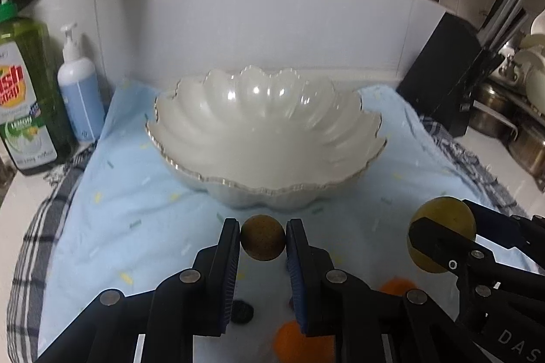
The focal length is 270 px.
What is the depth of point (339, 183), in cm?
23.0
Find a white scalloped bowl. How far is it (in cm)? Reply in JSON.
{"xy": [278, 140], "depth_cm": 37.5}
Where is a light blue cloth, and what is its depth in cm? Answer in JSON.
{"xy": [136, 227], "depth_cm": 24.6}
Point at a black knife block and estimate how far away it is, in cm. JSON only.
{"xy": [440, 82], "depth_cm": 41.2}
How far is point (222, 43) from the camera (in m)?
0.40
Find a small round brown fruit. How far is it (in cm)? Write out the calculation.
Pixel: (261, 232)
Edges: (262, 214), (262, 260)
Size in pixels = 260 - 214 = 46 px
Actual size ≈ 2.2 cm
Distance = focal length · actual size / size in pixels = 270 · 2.2 / 46 = 12.9 cm
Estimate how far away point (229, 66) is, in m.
0.43
